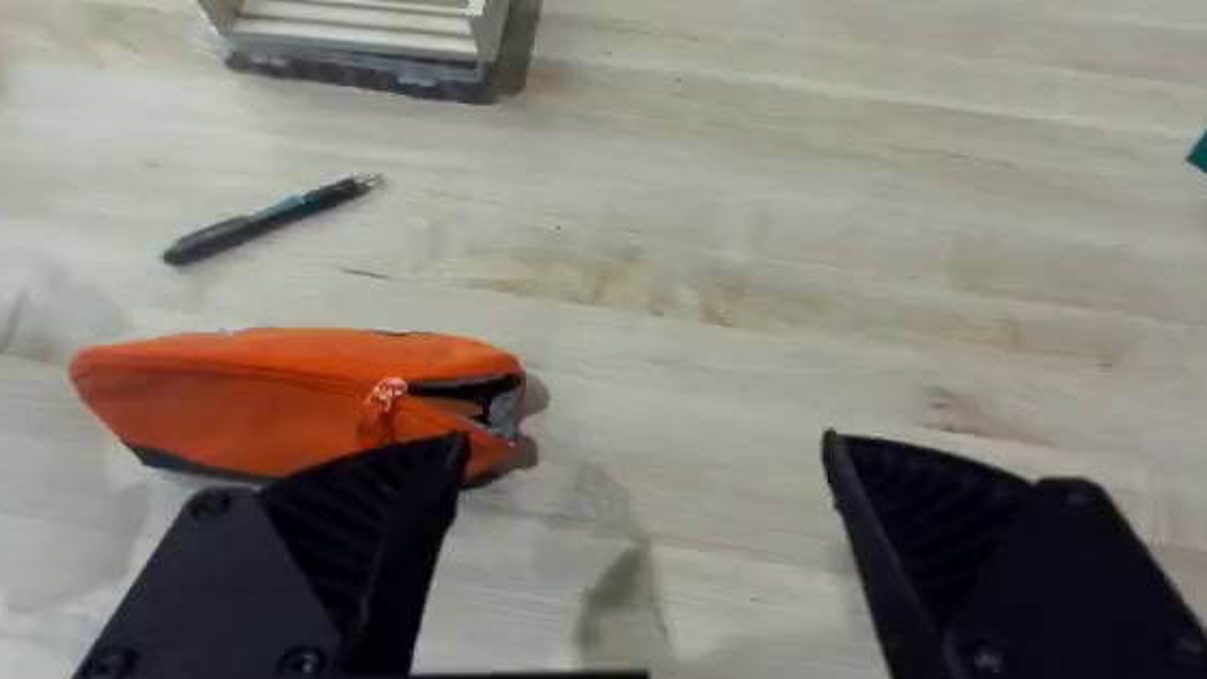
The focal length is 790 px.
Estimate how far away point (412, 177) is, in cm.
52.1
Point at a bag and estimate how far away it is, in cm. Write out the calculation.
Location: (294, 389)
Edge pixels: (84, 403), (522, 407)
Size in pixels = sqrt((522 - 84)^2 + (407 - 403)^2) = 438 px
Physical size ≈ 22.9 cm
Distance from the camera = focal length * physical size / size in pixels = 790 * 22.9 / 438 = 41.3 cm
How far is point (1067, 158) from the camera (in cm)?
51.7
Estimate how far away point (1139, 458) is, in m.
0.451
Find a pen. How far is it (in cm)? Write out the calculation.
Location: (274, 216)
Edge pixels: (162, 259), (379, 175)
Size in pixels = sqrt((379 - 162)^2 + (259 - 175)^2) = 233 px
Physical size ≈ 14.4 cm
Distance from the camera = focal length * physical size / size in pixels = 790 * 14.4 / 233 = 48.8 cm
